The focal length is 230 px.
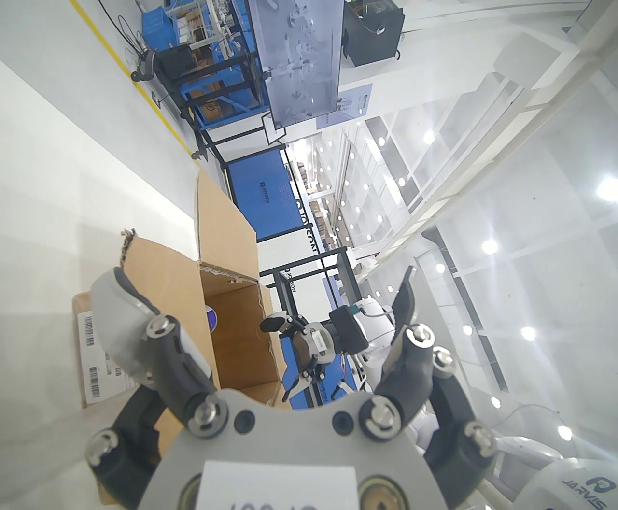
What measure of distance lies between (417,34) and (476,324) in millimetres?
5292

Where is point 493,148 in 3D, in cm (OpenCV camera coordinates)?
(355.3, -198.1, 391.7)

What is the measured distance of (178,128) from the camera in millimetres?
2401

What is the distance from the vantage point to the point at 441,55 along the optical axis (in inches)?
117.69

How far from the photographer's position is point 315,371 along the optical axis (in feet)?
1.25

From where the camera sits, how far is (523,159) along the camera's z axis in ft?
12.30

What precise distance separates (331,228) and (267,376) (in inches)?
213.80

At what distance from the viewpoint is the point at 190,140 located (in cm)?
268.9

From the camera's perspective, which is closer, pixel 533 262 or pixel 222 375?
pixel 222 375

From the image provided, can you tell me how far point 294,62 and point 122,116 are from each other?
62.60 inches

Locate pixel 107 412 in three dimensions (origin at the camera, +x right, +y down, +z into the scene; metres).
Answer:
(-0.200, 0.163, 0.229)

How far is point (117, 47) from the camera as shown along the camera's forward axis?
1.56m

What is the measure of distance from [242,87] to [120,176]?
2.56 meters

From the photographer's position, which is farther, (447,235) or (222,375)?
(447,235)

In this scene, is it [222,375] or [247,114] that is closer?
[222,375]

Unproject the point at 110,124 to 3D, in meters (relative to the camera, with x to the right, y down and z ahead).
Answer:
(-1.139, -0.826, 1.344)

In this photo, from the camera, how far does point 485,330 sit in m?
4.56

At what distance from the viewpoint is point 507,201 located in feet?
13.12

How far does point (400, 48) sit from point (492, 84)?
1.90m

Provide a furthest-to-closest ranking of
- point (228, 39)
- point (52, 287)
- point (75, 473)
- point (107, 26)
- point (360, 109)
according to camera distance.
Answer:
point (360, 109) > point (228, 39) > point (107, 26) > point (52, 287) > point (75, 473)

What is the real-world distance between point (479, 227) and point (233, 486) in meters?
5.77

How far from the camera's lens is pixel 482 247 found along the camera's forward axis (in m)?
4.43

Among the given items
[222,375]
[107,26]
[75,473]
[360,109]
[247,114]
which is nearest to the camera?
[75,473]
